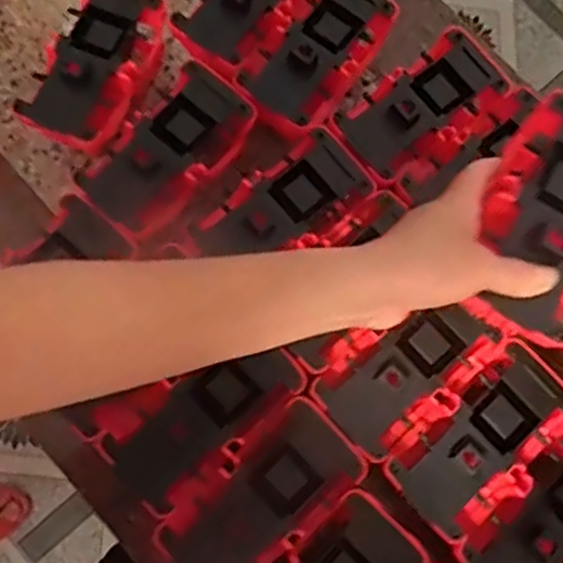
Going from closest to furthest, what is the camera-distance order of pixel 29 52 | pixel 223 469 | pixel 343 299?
pixel 343 299 → pixel 223 469 → pixel 29 52

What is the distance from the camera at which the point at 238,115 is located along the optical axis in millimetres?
605

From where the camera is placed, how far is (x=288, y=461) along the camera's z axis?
0.544m

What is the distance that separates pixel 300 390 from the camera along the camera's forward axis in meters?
0.553

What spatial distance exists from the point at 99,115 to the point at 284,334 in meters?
0.334

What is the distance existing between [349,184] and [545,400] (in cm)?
23.5

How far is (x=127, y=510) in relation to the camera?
0.600 metres

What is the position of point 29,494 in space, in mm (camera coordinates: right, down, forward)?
(-435, 368, 1239)

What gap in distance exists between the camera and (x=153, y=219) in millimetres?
593

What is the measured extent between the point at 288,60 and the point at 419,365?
28.6cm

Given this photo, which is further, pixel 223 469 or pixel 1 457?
pixel 1 457

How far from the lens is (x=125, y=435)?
54.8cm

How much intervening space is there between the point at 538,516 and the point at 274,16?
471 millimetres

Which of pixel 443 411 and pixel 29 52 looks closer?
pixel 443 411

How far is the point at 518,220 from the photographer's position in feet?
1.409

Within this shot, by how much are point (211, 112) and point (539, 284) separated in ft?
1.060

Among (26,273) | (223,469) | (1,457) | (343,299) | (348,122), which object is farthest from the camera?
(1,457)

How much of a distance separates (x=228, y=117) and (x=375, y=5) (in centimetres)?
16.8

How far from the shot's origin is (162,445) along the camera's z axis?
54.1cm

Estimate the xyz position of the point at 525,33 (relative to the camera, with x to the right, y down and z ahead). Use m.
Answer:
(0.485, -0.494, 1.369)

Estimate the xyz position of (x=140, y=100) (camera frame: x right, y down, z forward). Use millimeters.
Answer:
(-139, -179, 691)

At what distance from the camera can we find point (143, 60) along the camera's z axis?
0.639m

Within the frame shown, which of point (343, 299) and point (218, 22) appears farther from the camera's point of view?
point (218, 22)
